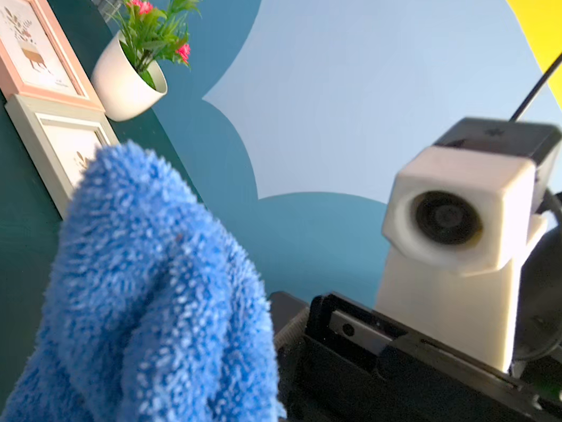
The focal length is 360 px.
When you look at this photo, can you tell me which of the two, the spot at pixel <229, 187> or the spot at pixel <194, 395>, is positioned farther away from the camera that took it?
The spot at pixel <229, 187>.
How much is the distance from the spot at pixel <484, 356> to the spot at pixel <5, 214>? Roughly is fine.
32cm.
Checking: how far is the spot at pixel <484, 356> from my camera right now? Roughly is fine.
16cm.
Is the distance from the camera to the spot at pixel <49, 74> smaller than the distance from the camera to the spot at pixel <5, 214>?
No.
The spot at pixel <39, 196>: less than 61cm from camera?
Yes.
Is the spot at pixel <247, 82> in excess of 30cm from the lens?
Yes.
